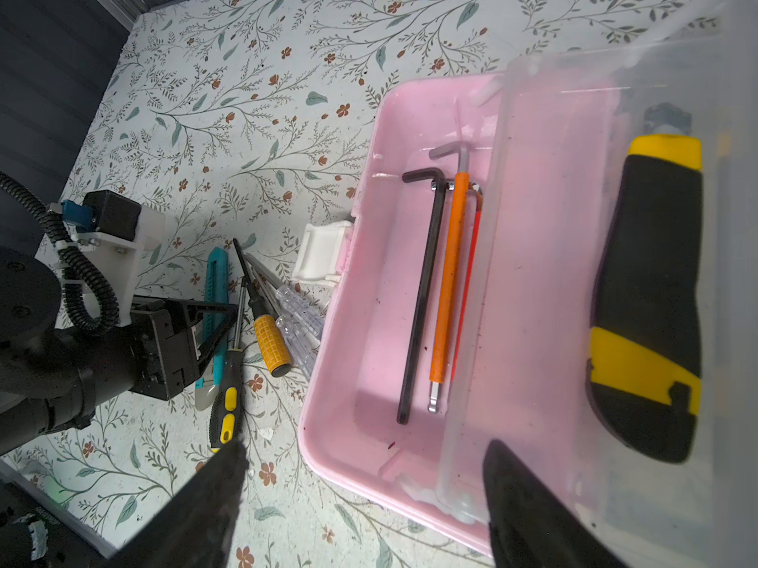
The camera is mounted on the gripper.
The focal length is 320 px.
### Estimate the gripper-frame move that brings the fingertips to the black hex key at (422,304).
right by 1.9 inches, down by 1.9 inches, forward by 6.3 inches

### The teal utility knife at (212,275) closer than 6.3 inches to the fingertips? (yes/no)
no

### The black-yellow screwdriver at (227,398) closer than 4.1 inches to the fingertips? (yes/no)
no

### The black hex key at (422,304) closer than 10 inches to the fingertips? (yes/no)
yes

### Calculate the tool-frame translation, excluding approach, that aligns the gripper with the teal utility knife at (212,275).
left by 6.4 inches, down by 2.6 inches

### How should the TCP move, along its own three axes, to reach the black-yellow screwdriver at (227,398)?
left by 4.8 inches, down by 5.3 inches, forward by 6.0 inches

